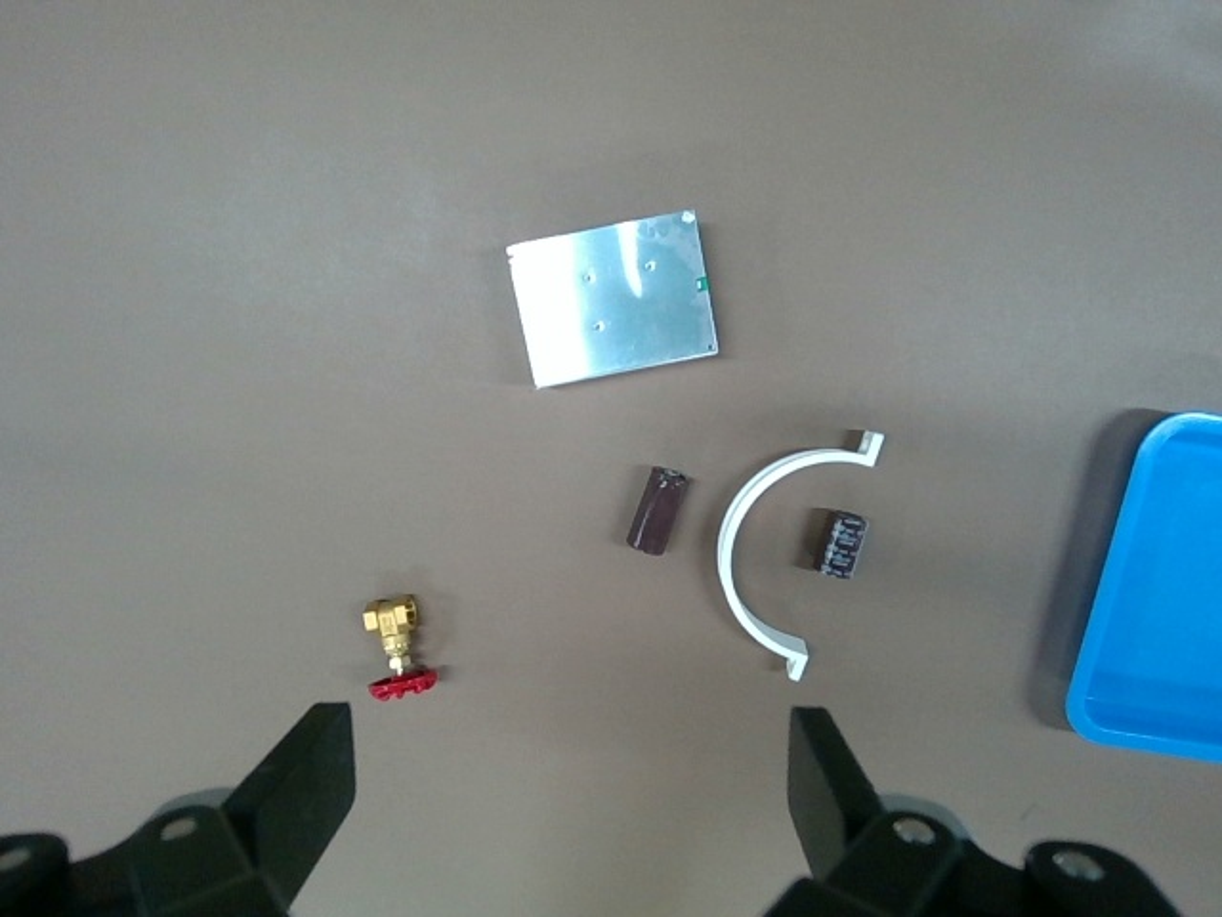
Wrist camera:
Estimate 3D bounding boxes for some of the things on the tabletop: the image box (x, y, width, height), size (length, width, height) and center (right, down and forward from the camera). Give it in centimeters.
brass valve: [363, 594, 55, 80]; [5.7, 3.8, 2.1]; [-16.4, 13.4, 58.0] cm

